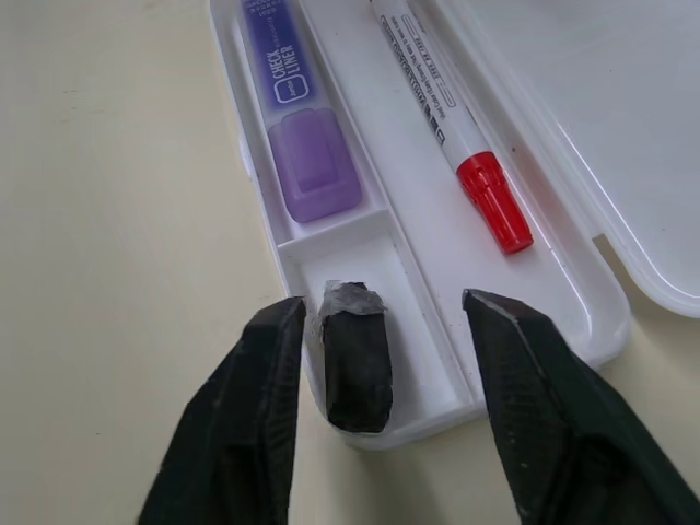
(1) Estimate how far from the lens the spot at pixel [178, 326] is. A rough figure will do. Tell me briefly.
Solution: About 6 inches from the camera.
(2) How far does the camera sit from the spot at pixel [345, 106]? A rough figure will do. Answer in a sentence.
Solution: It's about 7 inches away.
(3) How much is the distance from the spot at pixel [293, 401] to the spot at pixel [178, 326]? A rough figure will do. Tell me briefly.
Solution: approx 3 inches
(4) Compute the depth of the spot at pixel [413, 362] in camera coordinates. A rough figure will do. Tell me briefly.
Solution: 5 inches.
(5) How far into the scene is the spot at pixel [260, 88], counting from the camera? A rough figure will do. Answer in a sentence.
Solution: It's about 6 inches away.
(6) What's the camera's distance to the spot at pixel [256, 284]? A rough figure will do. Answer in a sentence.
Solution: That's 6 inches.
(7) Please estimate how far the spot at pixel [260, 88] lies from the spot at pixel [354, 380]. A rough figure will do. Tell me briefly.
Solution: Close to 5 inches.
(8) The spot at pixel [354, 380] — depth? A rough figure will do. Answer in a sentence.
Solution: The depth is 4 inches.
